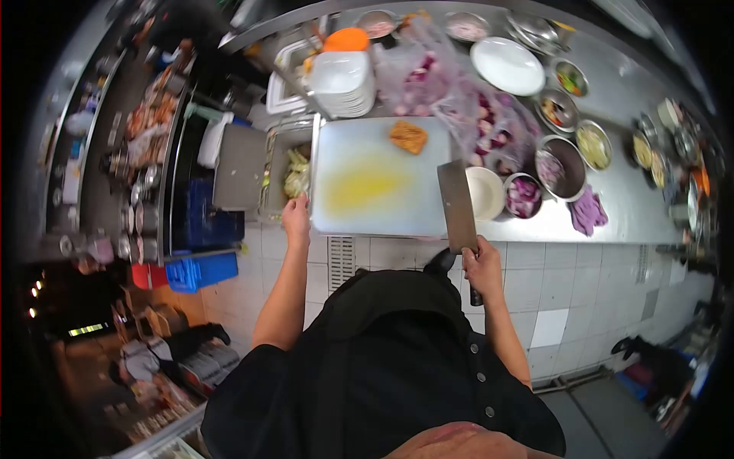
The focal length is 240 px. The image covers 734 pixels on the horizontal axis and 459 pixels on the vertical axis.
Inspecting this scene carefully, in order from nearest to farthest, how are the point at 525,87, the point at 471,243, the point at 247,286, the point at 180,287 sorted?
the point at 471,243 < the point at 525,87 < the point at 180,287 < the point at 247,286

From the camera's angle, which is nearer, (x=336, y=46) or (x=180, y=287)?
(x=336, y=46)

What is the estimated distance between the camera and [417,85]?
0.57 meters

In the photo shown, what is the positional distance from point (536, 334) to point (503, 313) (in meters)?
1.58

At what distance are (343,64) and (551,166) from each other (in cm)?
68.6

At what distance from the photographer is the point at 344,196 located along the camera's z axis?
674mm

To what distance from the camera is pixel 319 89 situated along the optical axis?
21.72 inches

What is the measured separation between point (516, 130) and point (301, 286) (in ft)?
2.17

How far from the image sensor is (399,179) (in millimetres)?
638

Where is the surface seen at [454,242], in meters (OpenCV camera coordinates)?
(0.172, 0.023, 0.496)

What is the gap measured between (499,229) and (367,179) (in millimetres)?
407

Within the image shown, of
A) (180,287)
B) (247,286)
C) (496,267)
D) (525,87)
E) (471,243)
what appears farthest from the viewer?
(247,286)

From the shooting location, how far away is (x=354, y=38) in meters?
0.52

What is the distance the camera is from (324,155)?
26.50 inches

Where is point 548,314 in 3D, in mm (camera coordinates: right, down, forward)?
(1344, 642, 1383)

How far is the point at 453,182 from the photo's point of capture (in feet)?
1.54

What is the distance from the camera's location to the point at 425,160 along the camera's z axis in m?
0.62

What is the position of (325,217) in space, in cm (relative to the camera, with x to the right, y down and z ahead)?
(-15.2, -4.3, 69.0)

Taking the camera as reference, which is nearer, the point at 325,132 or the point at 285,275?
the point at 285,275

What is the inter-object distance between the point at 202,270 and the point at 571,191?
2153mm

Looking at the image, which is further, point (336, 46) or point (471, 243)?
point (336, 46)

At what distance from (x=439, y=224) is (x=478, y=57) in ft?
1.86

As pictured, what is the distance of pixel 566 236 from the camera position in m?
0.57
